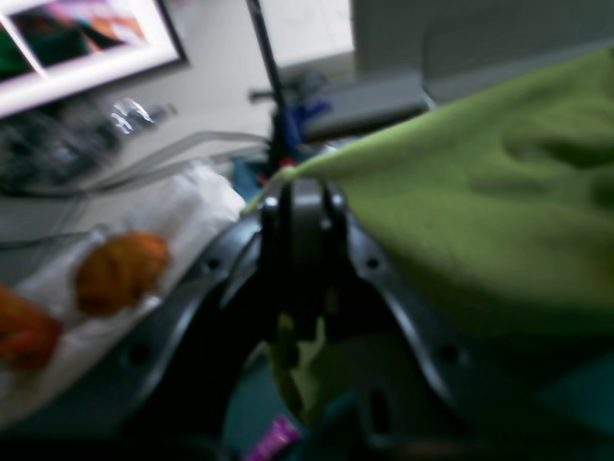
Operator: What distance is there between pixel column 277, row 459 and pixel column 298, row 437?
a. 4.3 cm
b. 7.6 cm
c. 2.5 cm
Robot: c. 2.5 cm
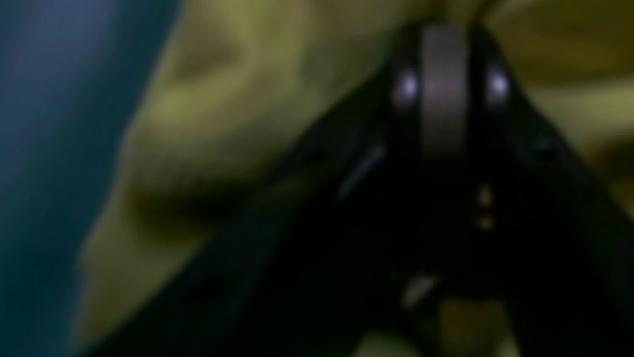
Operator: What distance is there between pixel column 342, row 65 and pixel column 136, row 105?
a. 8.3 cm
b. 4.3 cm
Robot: b. 4.3 cm
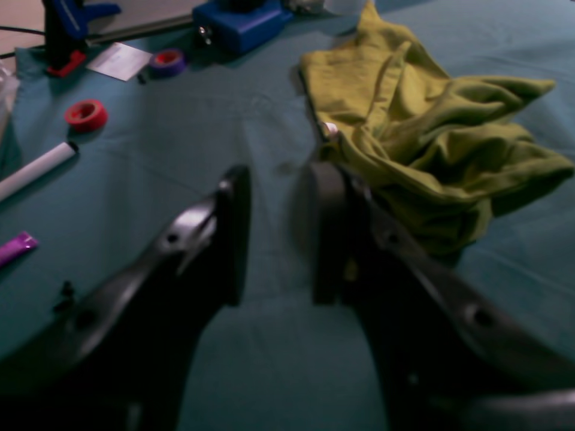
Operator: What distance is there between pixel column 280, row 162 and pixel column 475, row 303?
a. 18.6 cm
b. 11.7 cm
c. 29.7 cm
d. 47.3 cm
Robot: c. 29.7 cm
